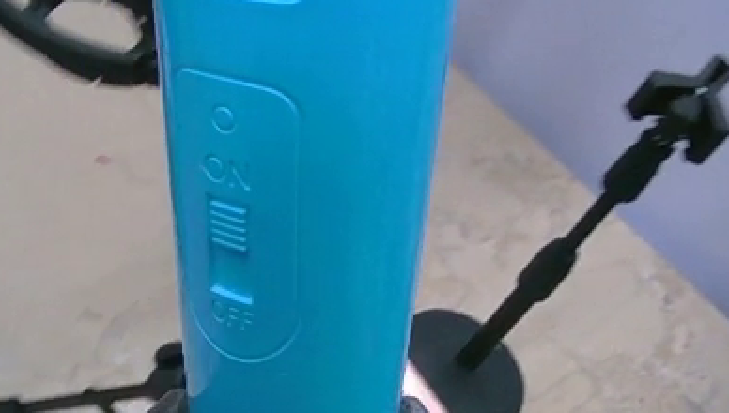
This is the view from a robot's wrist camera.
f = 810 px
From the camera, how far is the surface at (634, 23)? Around 82.6 cm.
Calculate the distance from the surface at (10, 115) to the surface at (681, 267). Around 65.9 cm.
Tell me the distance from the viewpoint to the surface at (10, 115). Around 60.5 cm.
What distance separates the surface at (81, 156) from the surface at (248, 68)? Around 55.9 cm.
